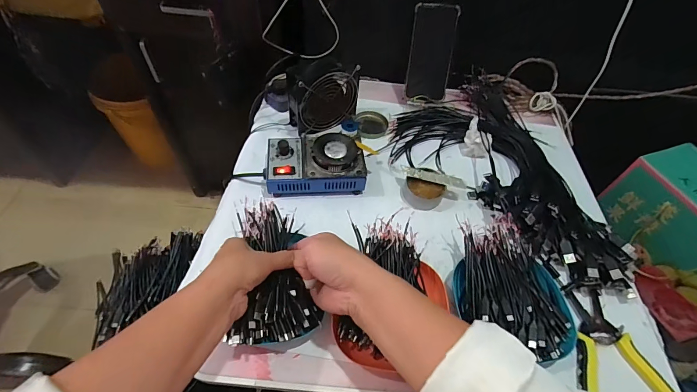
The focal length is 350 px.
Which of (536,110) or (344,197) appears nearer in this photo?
(344,197)

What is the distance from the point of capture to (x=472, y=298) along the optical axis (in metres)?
0.435

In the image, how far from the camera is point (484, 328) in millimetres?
298

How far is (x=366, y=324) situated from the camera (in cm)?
31.9

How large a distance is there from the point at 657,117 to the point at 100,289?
110.8 cm

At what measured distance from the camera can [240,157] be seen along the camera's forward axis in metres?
0.583

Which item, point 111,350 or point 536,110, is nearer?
point 111,350

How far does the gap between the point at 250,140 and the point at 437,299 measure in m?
0.398

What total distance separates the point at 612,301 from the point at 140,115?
3.887ft

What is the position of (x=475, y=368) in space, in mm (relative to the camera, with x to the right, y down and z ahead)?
(99, 134, 270)

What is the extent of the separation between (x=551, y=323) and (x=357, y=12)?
0.949 metres

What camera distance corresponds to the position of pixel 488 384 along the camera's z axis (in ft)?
0.857

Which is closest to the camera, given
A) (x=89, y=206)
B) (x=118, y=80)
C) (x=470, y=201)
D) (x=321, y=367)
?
(x=321, y=367)

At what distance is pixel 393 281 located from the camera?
0.321 meters

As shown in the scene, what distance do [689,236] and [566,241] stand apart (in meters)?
0.385

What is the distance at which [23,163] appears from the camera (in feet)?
3.533

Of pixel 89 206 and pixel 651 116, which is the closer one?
pixel 651 116

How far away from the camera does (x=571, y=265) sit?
1.590 feet

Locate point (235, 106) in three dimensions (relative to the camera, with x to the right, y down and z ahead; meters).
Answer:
(-0.244, -0.192, 0.752)

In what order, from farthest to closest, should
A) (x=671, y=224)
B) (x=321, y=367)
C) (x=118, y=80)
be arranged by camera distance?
(x=118, y=80)
(x=671, y=224)
(x=321, y=367)

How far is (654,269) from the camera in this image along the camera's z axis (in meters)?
0.738

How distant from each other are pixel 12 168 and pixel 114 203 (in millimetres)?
287

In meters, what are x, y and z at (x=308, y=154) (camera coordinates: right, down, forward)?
(-0.062, -0.064, 0.541)
